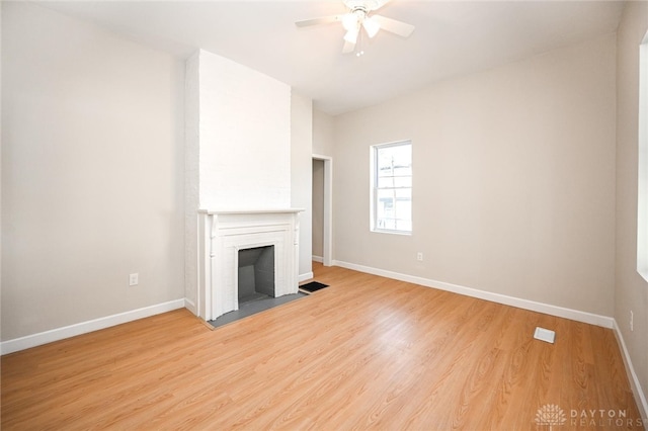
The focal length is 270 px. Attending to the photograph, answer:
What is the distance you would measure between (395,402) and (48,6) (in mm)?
4169

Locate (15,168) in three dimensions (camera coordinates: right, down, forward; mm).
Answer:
(-2552, -390, 2240)

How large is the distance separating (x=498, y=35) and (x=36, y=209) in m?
4.58

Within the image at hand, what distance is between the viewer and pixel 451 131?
372 cm

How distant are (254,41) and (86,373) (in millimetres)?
3271

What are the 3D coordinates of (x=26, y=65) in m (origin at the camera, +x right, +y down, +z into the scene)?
(-2.51, -1.27, 2.29)

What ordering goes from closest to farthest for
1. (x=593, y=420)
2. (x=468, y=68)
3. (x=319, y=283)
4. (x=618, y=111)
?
(x=593, y=420) < (x=618, y=111) < (x=468, y=68) < (x=319, y=283)

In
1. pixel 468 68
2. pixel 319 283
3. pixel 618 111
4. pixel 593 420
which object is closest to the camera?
pixel 593 420

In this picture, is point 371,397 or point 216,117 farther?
point 216,117

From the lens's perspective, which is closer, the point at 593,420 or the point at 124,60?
the point at 593,420

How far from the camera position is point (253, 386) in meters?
1.85

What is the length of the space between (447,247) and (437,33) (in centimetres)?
259

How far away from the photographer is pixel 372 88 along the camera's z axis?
13.0 feet

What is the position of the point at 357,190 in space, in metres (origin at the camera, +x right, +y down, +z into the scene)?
(0.61, -0.45, 4.90)

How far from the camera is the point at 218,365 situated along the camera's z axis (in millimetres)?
2092

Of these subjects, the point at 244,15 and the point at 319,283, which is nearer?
the point at 244,15

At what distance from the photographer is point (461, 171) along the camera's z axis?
3.65 m

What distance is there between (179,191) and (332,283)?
8.07 ft

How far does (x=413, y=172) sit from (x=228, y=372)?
11.5 ft

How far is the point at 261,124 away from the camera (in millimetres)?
3572

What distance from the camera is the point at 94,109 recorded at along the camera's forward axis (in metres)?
2.60

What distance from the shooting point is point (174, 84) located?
3.14 m

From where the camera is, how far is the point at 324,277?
14.7 ft
